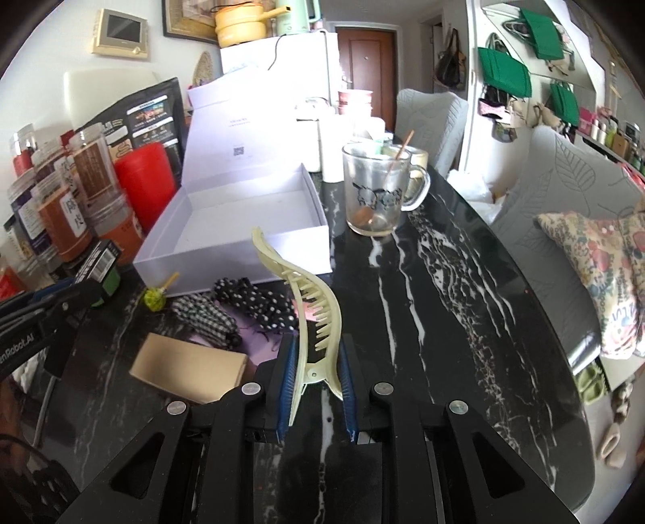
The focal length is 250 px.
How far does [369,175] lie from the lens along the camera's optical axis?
0.836 ft

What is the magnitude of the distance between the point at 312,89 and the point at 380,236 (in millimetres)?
933

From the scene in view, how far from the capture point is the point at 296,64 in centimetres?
76.7

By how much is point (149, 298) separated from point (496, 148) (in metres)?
2.35

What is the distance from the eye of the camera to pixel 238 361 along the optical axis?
159mm

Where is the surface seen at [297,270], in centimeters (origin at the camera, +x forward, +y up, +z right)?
(13.2, 0.2, -1.1)

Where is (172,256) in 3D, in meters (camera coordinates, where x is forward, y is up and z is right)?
(0.227, 0.019, -0.151)

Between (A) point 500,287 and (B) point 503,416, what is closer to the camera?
(B) point 503,416

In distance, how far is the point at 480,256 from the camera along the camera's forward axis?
0.28 metres

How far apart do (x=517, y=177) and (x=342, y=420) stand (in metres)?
2.46

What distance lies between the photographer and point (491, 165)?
5.209 feet

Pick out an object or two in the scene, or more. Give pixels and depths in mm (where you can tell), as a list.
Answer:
- glass mug (376, 188)
- black marble table (464, 323): 212 mm

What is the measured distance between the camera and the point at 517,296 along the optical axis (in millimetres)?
226

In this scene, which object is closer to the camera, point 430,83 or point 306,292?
point 306,292

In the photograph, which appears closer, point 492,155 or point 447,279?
point 447,279

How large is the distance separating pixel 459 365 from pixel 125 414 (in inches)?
12.21

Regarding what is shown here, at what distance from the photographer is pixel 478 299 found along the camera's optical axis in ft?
0.76

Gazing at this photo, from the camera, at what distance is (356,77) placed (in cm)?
283.1
